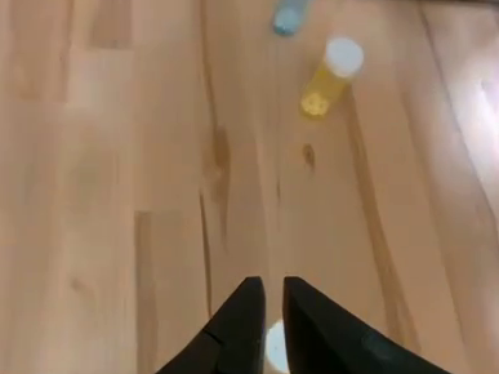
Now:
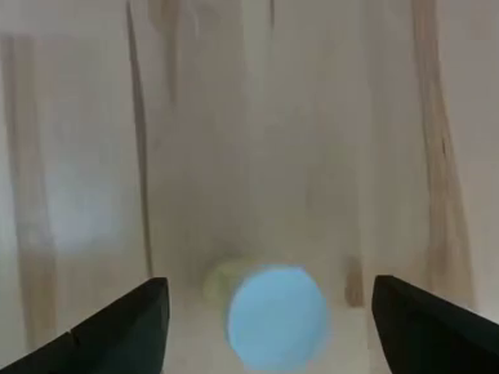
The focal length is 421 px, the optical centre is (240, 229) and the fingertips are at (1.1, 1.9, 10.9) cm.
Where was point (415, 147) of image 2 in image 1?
[371, 269]
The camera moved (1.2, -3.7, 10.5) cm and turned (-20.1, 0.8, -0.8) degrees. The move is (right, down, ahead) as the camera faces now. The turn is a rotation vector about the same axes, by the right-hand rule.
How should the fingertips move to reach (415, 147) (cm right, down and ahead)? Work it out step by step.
Same point in image 1: (371, 269)
Lens distortion: small
With the camera's turn undone = (371, 269) rotated by (20.1, -0.8, 0.8) degrees = (369, 121)
Parallax in x = 369 - 415 = -46 px
Pixels from centre = 369 - 240 = 129 px
Depth = (focal length * move right - pixels from centre * move ahead) / parallax = (421 * 1.2 - 129 * 10.5) / (-46) = (505.2 - 1354.5) / (-46) = -849.3 / (-46) = 18.5 cm
Right of the camera = (x - centre x) * depth / focal length = (415 - 240) * 18.5 / 421 = 7.7 cm
Down from the camera = (y - centre y) * depth / focal length = (147 - 229) * 18.5 / 421 = -3.6 cm
Offset = (right, down, depth) - fingertips = (7.7, -3.6, 18.5) - (1.1, 1.9, 10.9) = (6.6, -5.5, 7.6) cm
Between the fingers? no
